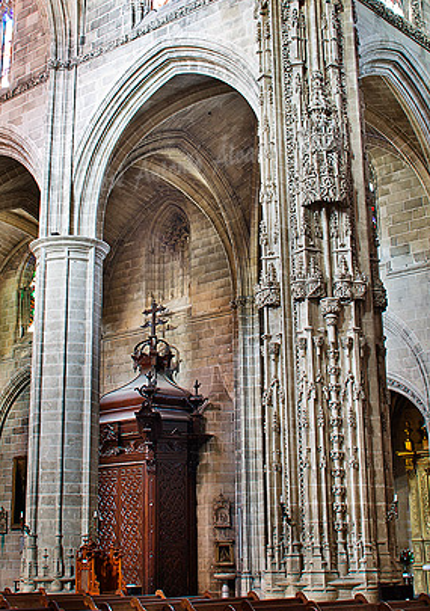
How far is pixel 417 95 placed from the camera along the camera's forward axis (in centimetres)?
1792

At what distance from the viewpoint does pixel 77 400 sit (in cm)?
1698

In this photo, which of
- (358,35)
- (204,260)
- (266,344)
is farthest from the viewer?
(204,260)

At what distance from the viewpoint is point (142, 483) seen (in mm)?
21223

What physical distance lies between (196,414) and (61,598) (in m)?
10.1

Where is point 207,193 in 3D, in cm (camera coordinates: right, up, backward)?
(-18, 261, -2226)

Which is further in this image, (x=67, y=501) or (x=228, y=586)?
(x=228, y=586)

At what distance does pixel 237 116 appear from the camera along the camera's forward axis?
810 inches

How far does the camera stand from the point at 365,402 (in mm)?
12591

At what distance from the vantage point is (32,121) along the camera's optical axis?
63.1ft

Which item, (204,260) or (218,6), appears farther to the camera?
(204,260)

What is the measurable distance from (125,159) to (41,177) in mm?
1777

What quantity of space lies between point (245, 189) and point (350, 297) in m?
9.72

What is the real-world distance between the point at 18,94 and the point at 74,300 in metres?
5.20

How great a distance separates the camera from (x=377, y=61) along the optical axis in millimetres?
16728

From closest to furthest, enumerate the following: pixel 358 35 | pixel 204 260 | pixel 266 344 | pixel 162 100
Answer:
pixel 266 344, pixel 358 35, pixel 162 100, pixel 204 260

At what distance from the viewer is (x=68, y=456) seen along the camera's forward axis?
16705 mm

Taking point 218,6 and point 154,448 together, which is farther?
point 154,448

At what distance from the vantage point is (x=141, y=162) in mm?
21592

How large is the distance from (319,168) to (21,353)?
627 inches

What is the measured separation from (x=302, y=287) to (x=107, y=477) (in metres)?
10.3

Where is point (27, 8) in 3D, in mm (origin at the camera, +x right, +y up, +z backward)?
(-4126, 6534, -20532)

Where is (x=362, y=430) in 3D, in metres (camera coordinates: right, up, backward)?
(1.88, -1.58, -12.40)
